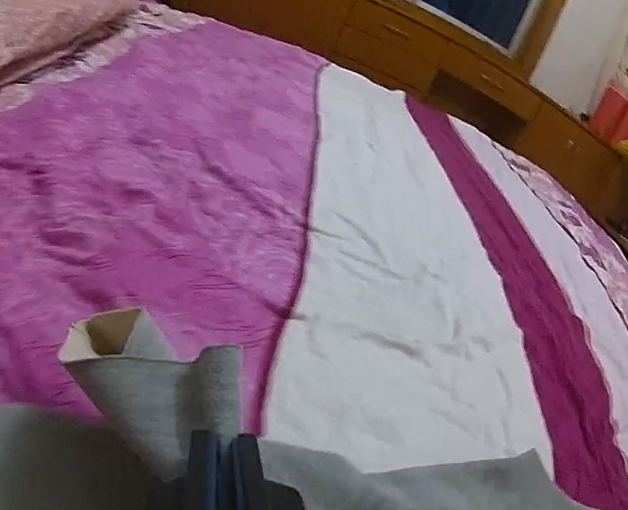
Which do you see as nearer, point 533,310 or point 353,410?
point 353,410

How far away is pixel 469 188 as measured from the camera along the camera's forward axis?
90.3 centimetres

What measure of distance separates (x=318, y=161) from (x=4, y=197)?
43.1 centimetres

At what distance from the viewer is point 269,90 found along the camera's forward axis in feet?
2.837

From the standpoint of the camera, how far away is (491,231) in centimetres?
75.3

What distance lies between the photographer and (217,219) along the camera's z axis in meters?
0.449

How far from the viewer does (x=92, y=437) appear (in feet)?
0.641

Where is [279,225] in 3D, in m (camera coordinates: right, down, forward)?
(-0.036, -0.031, 0.486)

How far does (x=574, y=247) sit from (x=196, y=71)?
2.906 ft

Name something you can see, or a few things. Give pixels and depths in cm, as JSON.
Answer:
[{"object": "grey pants", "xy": [161, 401], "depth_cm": 13.2}, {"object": "bed", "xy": [56, 236], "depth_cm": 32.1}]

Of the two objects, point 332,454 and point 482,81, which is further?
point 482,81

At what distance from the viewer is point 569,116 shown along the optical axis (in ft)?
7.316

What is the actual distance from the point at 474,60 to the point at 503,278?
2.017 m

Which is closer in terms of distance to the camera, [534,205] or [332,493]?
[332,493]

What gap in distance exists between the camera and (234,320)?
0.337 metres

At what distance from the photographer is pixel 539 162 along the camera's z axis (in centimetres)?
238.2

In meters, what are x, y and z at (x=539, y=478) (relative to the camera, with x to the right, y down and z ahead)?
(0.194, 0.167, 0.310)

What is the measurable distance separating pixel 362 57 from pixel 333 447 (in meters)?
2.285
